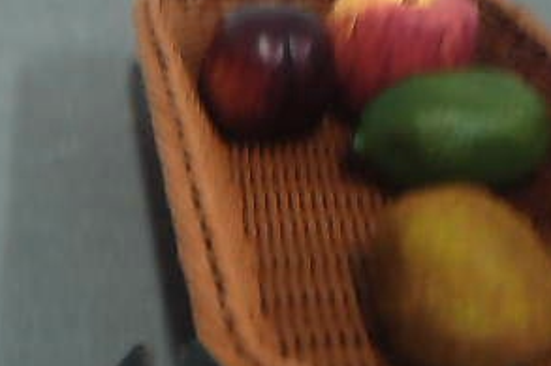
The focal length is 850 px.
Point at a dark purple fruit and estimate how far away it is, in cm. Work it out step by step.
Pixel: (267, 68)
Opposite edges: (198, 80), (334, 64)
Apparent size = √((334 − 198)² + (80 − 64)²) = 137 px
Actual size ≈ 6.2 cm
Depth = focal length × actual size / apparent size = 850 × 6.2 / 137 = 38.5 cm
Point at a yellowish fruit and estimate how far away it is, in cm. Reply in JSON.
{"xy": [467, 284], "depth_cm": 26.1}
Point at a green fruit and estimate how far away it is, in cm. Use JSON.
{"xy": [456, 124], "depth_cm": 34.2}
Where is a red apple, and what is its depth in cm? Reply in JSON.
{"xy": [403, 30], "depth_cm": 37.8}
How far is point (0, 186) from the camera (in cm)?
37.8
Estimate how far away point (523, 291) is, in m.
0.257
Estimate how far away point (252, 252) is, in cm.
33.1
